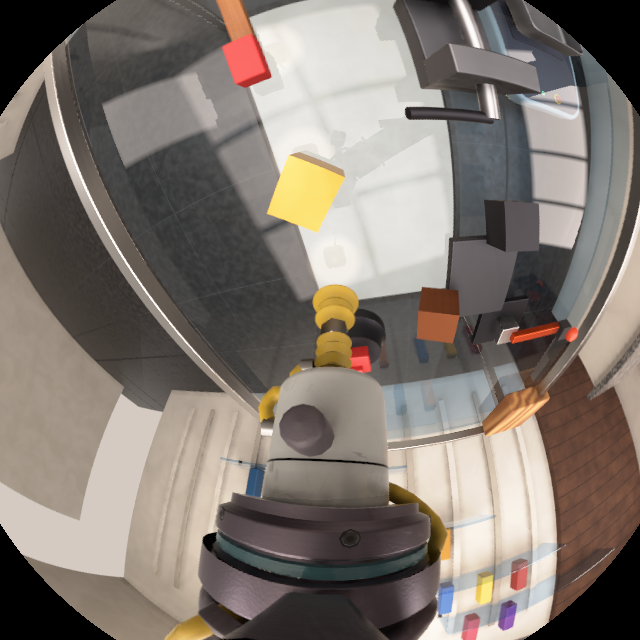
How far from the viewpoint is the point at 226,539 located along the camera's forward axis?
33mm

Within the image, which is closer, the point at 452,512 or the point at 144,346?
the point at 452,512

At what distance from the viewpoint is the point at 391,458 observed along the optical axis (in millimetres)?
1576

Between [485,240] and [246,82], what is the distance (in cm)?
27.9

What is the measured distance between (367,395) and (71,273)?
2921 mm

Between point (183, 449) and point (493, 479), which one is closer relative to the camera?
point (493, 479)

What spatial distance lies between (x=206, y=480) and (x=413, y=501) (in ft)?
8.467

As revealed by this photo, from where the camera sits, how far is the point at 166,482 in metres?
1.715

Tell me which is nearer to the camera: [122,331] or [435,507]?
[435,507]

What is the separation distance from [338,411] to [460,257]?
0.241m

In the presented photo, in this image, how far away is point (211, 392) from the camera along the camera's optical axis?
2.560 metres

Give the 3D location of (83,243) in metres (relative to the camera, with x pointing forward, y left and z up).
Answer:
(1.099, 1.989, 0.643)

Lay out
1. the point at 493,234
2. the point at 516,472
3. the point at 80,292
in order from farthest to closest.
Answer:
the point at 80,292
the point at 516,472
the point at 493,234

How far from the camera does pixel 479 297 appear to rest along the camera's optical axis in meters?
0.253

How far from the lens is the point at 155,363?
2.253 metres

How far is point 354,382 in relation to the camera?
6.8cm

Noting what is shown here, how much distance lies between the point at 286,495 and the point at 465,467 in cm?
206.5

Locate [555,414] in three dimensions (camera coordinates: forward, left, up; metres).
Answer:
(1.155, -2.158, -0.866)

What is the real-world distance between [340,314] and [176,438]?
3055 mm

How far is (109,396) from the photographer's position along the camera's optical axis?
2.837 meters

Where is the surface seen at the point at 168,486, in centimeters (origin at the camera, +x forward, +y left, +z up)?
(164.8, 166.9, -183.5)

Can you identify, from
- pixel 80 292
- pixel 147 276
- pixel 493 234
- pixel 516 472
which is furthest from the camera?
pixel 80 292

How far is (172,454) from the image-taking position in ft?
6.513
